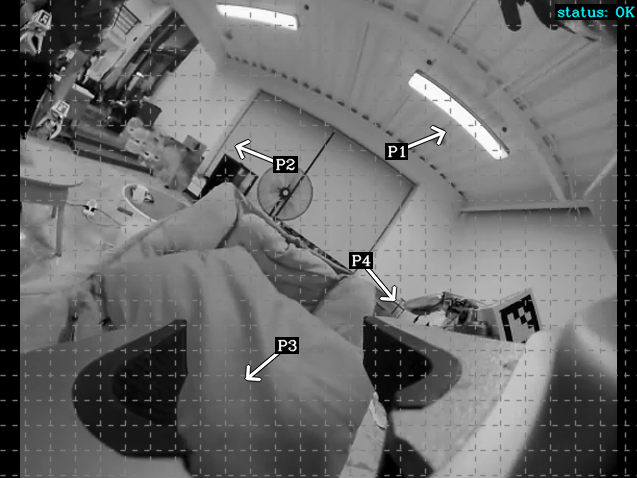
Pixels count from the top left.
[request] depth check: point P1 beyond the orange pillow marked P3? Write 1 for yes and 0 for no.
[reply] 1
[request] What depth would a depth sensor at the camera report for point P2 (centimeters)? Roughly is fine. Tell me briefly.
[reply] Maybe 306 cm.
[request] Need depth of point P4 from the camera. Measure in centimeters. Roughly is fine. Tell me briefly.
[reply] I'd say 320 cm.
